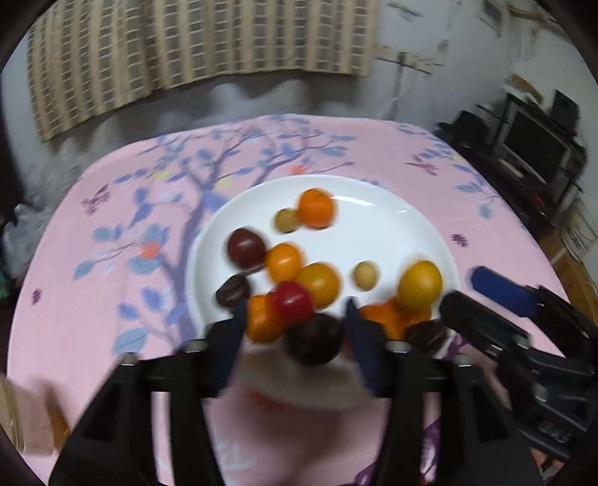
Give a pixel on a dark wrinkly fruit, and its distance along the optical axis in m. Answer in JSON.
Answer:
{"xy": [314, 344], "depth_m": 0.151}

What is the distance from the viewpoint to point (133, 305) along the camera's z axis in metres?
0.185

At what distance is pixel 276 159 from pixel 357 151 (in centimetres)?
15.8

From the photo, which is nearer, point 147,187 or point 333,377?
point 333,377

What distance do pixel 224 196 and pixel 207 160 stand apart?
10.6cm

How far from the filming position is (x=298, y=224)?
0.830ft

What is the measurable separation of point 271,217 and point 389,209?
0.464ft

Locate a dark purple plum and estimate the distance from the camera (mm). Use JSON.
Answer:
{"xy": [246, 249], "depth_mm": 193}

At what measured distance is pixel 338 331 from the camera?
15.6cm

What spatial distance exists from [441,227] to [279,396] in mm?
288

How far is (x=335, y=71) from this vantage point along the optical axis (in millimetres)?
634

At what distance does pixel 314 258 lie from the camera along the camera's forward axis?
233mm

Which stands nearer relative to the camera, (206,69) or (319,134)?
(319,134)

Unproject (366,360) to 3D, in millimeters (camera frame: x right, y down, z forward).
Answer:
(26, 41, 74)

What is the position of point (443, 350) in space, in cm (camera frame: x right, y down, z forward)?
(11.5, 8.1, 13.9)

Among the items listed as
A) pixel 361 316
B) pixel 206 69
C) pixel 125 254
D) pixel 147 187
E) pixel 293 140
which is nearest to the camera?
pixel 361 316

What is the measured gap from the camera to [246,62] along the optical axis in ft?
1.878

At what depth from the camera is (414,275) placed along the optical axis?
0.135 meters

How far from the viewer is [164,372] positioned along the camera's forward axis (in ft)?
0.207
